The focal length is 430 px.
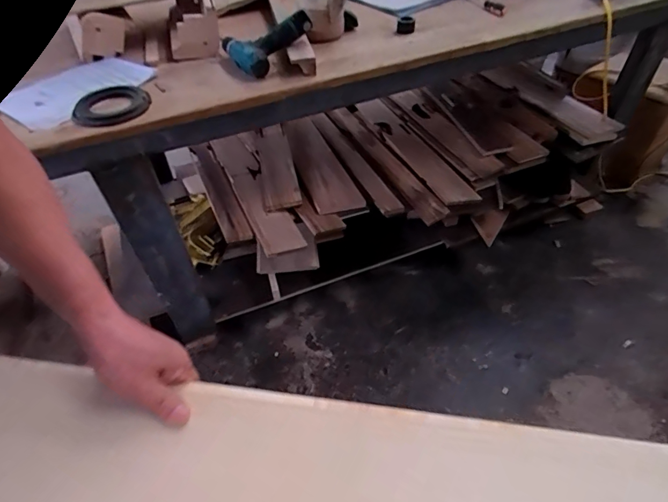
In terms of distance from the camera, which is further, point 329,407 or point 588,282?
point 588,282

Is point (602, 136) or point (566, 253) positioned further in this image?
point (566, 253)

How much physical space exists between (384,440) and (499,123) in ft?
4.18

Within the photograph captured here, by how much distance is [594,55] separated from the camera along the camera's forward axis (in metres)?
1.78

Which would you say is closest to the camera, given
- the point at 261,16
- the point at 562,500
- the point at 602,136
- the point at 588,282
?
the point at 562,500

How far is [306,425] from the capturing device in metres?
0.42

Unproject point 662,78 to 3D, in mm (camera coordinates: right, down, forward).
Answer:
(1288, -676, 1676)

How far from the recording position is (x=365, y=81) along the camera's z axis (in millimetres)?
999

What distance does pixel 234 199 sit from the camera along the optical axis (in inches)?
47.52

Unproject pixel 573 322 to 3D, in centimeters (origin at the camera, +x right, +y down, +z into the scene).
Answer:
(81.1, 24.2, 144.4)

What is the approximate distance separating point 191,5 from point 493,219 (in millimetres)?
1124

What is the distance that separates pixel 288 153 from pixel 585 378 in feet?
3.69

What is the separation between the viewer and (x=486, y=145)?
134.9 centimetres

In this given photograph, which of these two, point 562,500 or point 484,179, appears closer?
point 562,500

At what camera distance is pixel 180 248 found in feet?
3.78

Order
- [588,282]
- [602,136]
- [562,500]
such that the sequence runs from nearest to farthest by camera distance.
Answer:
1. [562,500]
2. [602,136]
3. [588,282]

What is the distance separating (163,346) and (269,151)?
3.331 ft

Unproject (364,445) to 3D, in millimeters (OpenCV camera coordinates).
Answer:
(29, 185, 407)

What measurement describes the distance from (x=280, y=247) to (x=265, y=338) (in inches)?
18.41

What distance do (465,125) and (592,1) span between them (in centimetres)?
45.7

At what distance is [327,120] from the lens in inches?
59.11

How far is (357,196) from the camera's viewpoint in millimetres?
1211

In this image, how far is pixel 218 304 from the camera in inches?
51.71
